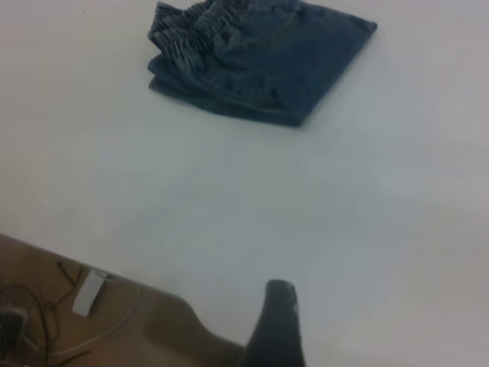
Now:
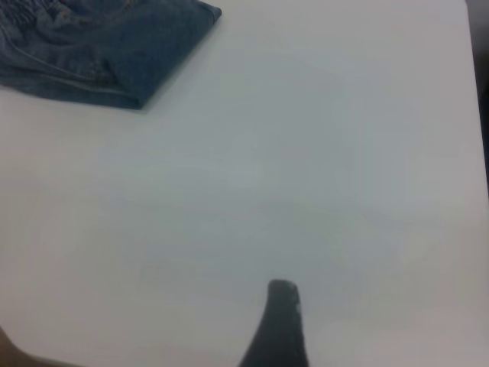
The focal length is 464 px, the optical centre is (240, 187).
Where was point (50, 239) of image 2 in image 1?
[228, 241]
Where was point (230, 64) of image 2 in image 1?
[383, 82]
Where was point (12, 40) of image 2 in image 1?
[196, 67]
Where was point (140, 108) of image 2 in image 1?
[299, 125]
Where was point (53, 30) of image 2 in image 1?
[226, 55]
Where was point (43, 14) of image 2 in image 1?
[219, 39]
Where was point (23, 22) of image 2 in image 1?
[202, 48]
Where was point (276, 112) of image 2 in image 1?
[427, 133]
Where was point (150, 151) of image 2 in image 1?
[308, 168]
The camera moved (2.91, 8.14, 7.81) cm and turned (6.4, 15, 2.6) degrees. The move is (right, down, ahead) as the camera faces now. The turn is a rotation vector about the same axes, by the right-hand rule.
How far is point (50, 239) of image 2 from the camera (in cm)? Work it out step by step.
In image 1: (228, 241)
Lens distortion: small
With the camera's turn undone = (228, 241) rotated by (-6.4, -15, -2.6) degrees = (105, 302)
Shift in y = 302 - 239 = 63 px
Pixels from centre = 302 - 187 = 115 px
Depth = (focal length * move down - pixels from centre * move ahead) / shift = (464 * 8.14 - 115 * 7.81) / 63 = (3776.96 - 898.15) / 63 = 2878.81 / 63 = 45.7 cm
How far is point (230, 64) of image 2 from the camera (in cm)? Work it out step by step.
In image 1: (383, 82)
Lens distortion: small
With the camera's turn undone = (383, 82) rotated by (-6.4, -15, -2.6) degrees = (252, 136)
Shift in y = 136 - 64 = 72 px
Pixels from centre = 136 - 187 = -51 px
Depth = (focal length * move down - pixels from centre * move ahead) / shift = (464 * 8.14 - (-51) * 7.81) / 72 = (3776.96 - (-398.31)) / 72 = 4175.27 / 72 = 58.0 cm
